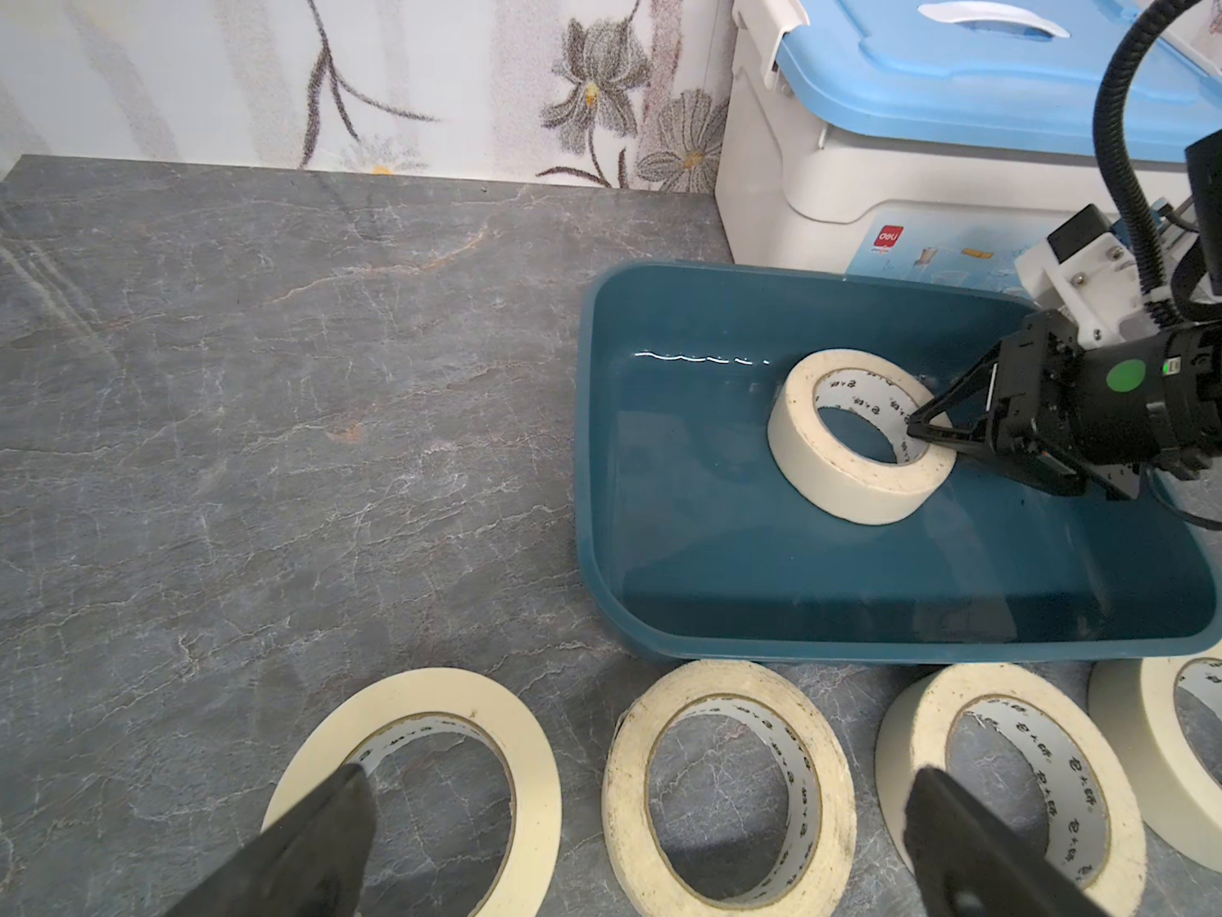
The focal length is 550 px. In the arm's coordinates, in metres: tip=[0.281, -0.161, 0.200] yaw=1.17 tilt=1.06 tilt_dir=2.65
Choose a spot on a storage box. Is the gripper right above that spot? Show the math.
Storage box: pixel (911, 120)
Where the gripper would land: (564, 844)
Offset right in the picture: about 0.153 m
Offset up in the picture: about 0.302 m
Picture right, in the arm's axes = (cos(yaw), sin(yaw)) = (cos(1.17), sin(1.17)) = (0.390, 0.921)
Picture up, in the arm's axes = (-sin(yaw), cos(yaw)) = (-0.921, 0.390)
Move = offset right * picture right + offset up * picture up = 0.153 * (0.390, 0.921) + 0.302 * (-0.921, 0.390) = (-0.218, 0.259) m
Target = tip + move = (0.281, -0.161) + (-0.218, 0.259) = (0.063, 0.098) m
Length of the move = sqrt((-0.218)^2 + 0.259^2) = 0.339 m
Lined up (within 0.02 m)? 0.339 >= 0.02, so no
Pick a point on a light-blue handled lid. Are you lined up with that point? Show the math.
Light-blue handled lid: pixel (943, 73)
Where the gripper would land: (564, 844)
Offset right in the picture: about 0.183 m
Offset up in the picture: about 0.348 m
Picture right, in the arm's axes = (cos(yaw), sin(yaw)) = (cos(1.17), sin(1.17)) = (0.390, 0.921)
Picture up, in the arm's axes = (-sin(yaw), cos(yaw)) = (-0.921, 0.390)
Move = offset right * picture right + offset up * picture up = 0.183 * (0.390, 0.921) + 0.348 * (-0.921, 0.390) = (-0.249, 0.304) m
Target = tip + move = (0.281, -0.161) + (-0.249, 0.304) = (0.032, 0.143) m
Length of the move = sqrt((-0.249)^2 + 0.304^2) = 0.393 m
Lined up (within 0.02 m)? 0.393 >= 0.02, so no
